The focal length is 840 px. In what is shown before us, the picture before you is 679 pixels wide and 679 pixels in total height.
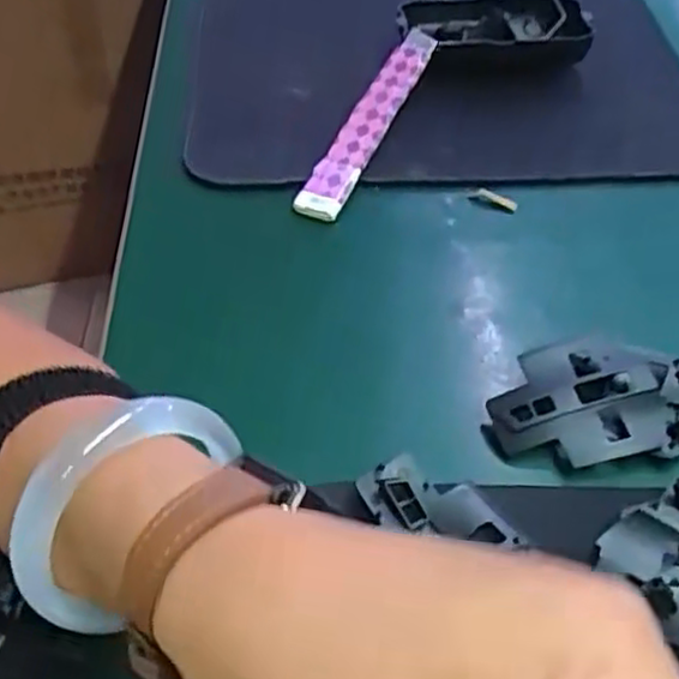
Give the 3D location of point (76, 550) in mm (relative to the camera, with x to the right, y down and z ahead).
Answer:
(-64, 52, 202)

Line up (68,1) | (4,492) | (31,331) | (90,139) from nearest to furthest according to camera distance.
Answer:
(4,492) < (31,331) < (68,1) < (90,139)

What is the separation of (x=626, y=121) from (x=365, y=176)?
0.544 ft

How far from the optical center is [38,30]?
102.9 cm

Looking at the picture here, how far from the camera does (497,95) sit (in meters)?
0.49

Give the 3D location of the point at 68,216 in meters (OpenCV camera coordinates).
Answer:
(-0.422, -0.190, 1.309)

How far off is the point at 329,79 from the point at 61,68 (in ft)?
1.29

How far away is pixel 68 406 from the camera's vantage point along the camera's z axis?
0.23 metres

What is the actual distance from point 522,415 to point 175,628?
200mm

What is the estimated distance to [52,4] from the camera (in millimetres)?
988

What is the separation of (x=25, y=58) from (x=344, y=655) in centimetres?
109.9

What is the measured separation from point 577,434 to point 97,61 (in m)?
0.91

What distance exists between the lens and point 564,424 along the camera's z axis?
0.33 m

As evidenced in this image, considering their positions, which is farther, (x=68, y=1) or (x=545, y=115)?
(x=68, y=1)

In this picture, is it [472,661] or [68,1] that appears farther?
[68,1]

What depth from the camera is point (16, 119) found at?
116.3 centimetres

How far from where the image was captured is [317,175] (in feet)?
1.39

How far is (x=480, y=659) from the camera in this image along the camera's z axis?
13.1cm

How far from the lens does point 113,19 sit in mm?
982

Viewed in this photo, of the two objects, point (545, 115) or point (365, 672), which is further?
point (545, 115)

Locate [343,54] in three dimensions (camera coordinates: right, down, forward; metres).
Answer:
(0.006, -0.405, 1.217)

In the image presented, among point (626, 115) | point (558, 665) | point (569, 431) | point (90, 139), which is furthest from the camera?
point (90, 139)

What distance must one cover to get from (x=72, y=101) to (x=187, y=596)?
1080mm
